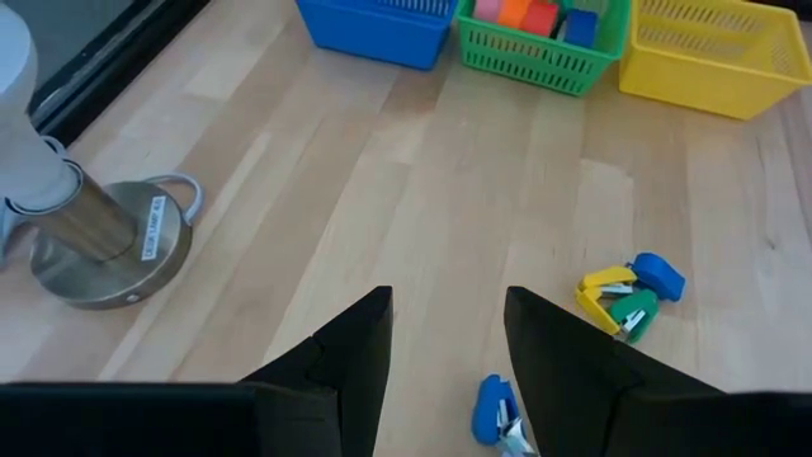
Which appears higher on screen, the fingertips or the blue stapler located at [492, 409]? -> In the picture, the fingertips appear higher than the blue stapler located at [492, 409].
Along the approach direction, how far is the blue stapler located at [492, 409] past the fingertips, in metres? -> 0.095 metres more.
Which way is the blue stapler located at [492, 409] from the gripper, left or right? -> I'd say right.
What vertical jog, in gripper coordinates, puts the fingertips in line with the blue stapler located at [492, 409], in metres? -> You'd move 0.125 metres down.
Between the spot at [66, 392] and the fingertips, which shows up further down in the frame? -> In the frame, the spot at [66, 392] appears further down.
